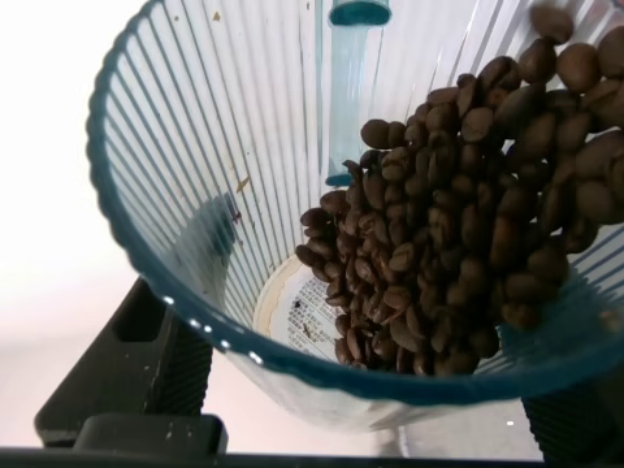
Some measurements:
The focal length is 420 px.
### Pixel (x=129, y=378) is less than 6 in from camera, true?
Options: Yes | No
Yes

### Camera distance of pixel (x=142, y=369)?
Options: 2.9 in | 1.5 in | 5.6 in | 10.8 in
2.9 in

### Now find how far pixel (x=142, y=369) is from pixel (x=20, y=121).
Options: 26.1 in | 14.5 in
14.5 in

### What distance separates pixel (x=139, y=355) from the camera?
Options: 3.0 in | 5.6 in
3.0 in

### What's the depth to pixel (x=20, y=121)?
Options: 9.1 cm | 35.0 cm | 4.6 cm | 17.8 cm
35.0 cm

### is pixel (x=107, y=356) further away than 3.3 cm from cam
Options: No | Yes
Yes

